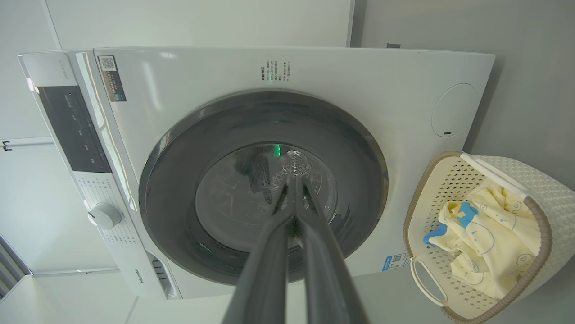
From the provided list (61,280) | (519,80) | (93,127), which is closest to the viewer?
(93,127)

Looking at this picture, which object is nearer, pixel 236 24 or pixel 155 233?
pixel 155 233

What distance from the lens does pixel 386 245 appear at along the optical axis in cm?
55.2

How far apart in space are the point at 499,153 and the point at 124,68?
24.85 inches

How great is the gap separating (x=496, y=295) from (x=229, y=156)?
0.51 meters

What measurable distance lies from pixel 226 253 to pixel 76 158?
309 millimetres

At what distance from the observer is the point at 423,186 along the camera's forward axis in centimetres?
44.2

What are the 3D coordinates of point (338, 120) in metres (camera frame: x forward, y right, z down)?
(0.329, 0.076, -0.061)

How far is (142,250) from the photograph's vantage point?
17.46 inches

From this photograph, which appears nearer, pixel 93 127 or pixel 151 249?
pixel 93 127

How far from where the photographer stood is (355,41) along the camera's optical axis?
35.45 inches

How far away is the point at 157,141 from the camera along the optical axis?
0.34 m

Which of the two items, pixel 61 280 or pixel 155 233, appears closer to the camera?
pixel 155 233

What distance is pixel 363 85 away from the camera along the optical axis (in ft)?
1.15

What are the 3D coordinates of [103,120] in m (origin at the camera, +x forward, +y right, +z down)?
(0.317, -0.265, -0.060)

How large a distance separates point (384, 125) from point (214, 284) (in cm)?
50.2

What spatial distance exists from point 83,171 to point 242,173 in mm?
250

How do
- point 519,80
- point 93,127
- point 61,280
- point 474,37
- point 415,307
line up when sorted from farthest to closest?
point 61,280 → point 415,307 → point 474,37 → point 519,80 → point 93,127

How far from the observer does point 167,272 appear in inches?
18.80

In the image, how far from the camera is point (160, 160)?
0.32 metres

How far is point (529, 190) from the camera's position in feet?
0.89

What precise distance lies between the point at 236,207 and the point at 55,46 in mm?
926

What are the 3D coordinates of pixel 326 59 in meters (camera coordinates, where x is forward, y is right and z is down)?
(0.324, 0.057, -0.148)
